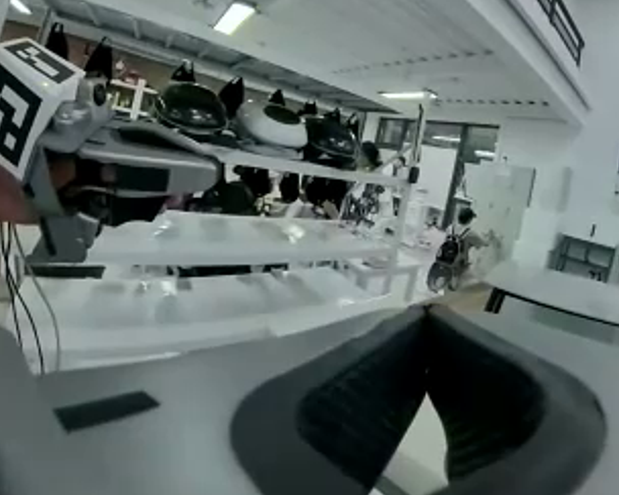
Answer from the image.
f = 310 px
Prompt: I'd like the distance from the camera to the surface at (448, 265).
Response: 11.7 feet

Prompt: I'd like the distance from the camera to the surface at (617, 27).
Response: 6.5 feet

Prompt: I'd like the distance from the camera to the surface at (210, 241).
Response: 4.8 feet

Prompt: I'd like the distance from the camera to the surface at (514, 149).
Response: 12.2 feet

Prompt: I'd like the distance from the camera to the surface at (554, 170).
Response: 10.0 feet

